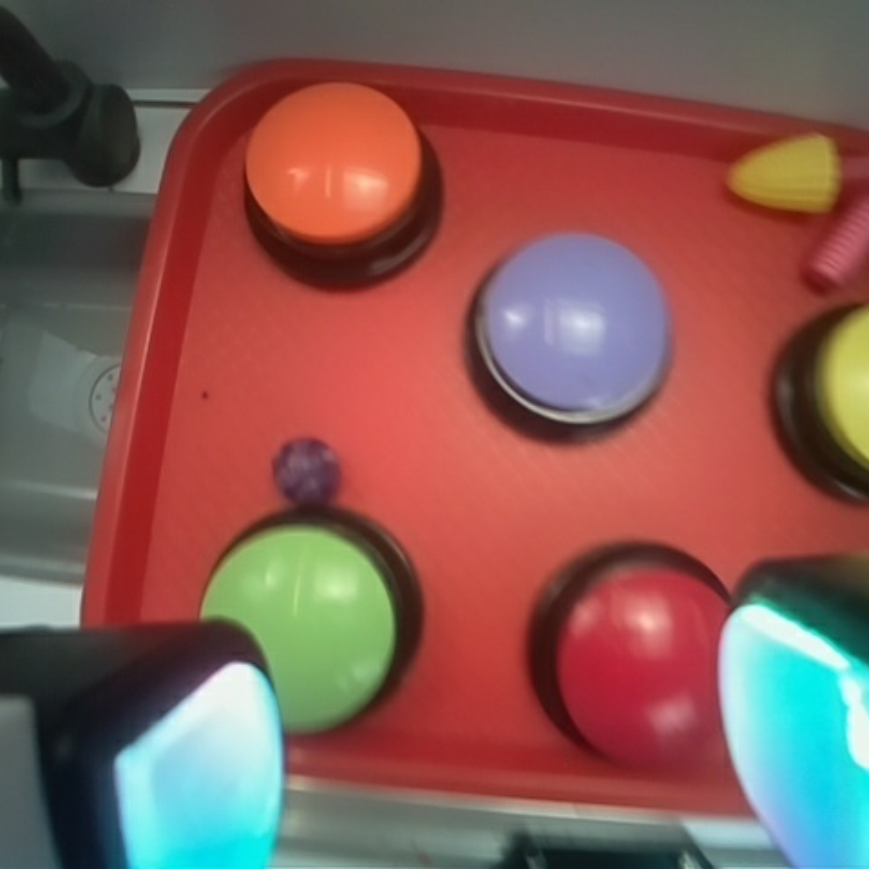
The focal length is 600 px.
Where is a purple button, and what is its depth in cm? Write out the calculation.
Location: (574, 326)
Endpoints: (477, 328), (670, 328)
Size in pixels = 670 - 477 = 193 px
Actual size ≈ 7.5 cm
Distance = focal length * actual size / size in pixels = 600 * 7.5 / 193 = 23.3 cm
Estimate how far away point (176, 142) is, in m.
0.25
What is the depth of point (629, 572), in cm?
22.0
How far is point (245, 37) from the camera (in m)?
0.25
